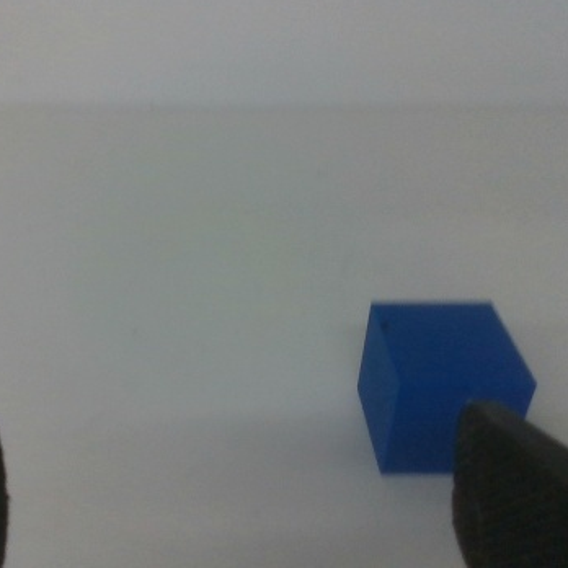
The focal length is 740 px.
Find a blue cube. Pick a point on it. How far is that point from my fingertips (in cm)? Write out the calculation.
Where the fingertips would meet: pixel (236, 467), depth ~ 11.9 cm
Blue cube: pixel (443, 361), depth ~ 27.6 cm
Ahead = object depth - fingertip depth = 27.6 - 11.9 = 15.7 cm
Right of the fingertips ~ 8.2 cm
Down from the fingertips ~ 0.1 cm
Distance = sqrt(ahead**2 + right**2 + down**2) = sqrt(15.7**2 + 8.2**2 + 0.1**2) = 17.7 cm
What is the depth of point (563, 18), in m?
0.579
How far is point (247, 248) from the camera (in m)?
0.436
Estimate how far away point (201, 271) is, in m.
0.417
